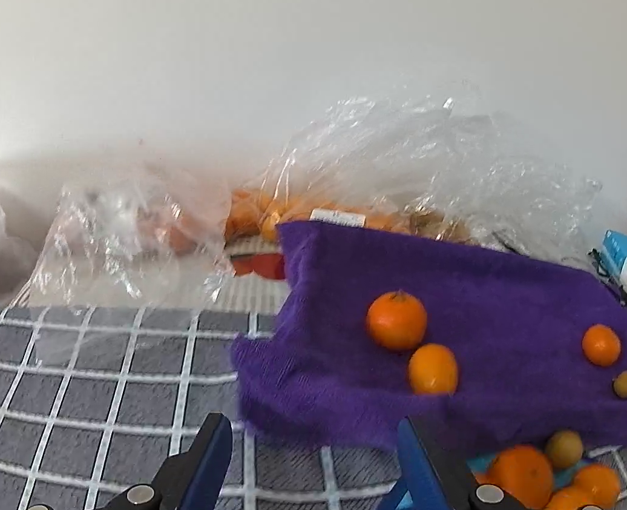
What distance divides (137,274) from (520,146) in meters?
0.50

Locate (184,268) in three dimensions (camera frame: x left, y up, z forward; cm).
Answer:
(9.9, -0.8, 27.5)

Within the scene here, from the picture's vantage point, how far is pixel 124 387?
19.9cm

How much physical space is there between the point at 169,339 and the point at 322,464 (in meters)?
0.13

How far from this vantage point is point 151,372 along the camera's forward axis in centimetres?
21.2

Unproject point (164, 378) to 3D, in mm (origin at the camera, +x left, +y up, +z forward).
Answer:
(94, -74, 210)

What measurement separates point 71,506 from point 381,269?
30.3cm

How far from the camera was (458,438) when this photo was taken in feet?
0.54

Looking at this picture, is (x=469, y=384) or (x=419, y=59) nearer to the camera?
(x=469, y=384)

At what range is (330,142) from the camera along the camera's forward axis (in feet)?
1.33

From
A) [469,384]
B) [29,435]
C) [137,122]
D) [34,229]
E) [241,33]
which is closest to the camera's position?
[29,435]

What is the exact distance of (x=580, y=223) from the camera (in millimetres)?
423

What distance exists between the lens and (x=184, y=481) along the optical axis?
70 mm

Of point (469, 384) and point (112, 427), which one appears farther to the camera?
point (469, 384)

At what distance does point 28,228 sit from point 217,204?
364 mm

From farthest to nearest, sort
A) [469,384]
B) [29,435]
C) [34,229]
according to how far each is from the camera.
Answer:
[34,229]
[469,384]
[29,435]

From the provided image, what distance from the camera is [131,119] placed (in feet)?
1.36

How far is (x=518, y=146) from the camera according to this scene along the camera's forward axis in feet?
1.51

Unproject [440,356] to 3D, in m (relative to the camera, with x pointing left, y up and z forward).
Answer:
(-0.077, -0.059, 0.209)

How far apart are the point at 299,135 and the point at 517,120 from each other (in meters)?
0.31

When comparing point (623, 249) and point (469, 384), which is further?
point (623, 249)

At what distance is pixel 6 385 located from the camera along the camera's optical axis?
178 mm

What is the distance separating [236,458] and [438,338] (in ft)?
0.57
